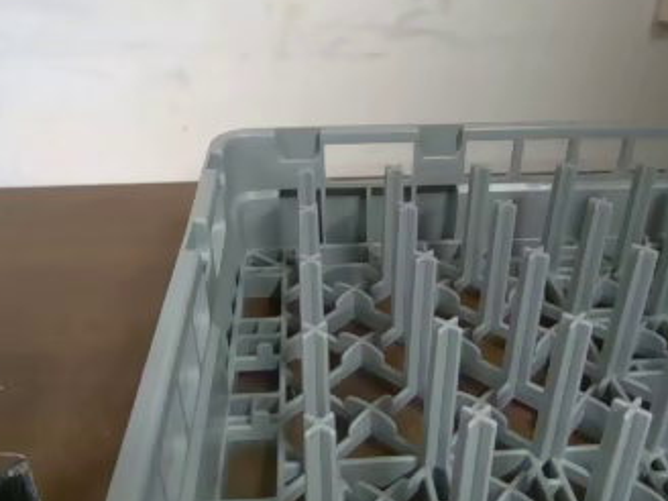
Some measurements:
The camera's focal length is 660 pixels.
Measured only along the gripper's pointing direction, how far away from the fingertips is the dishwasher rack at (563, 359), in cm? 16
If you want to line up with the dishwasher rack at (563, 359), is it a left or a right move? right
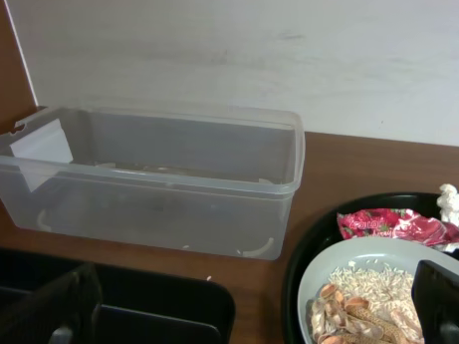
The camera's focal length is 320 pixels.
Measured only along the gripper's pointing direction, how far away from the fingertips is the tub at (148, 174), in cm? 18
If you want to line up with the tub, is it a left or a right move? left
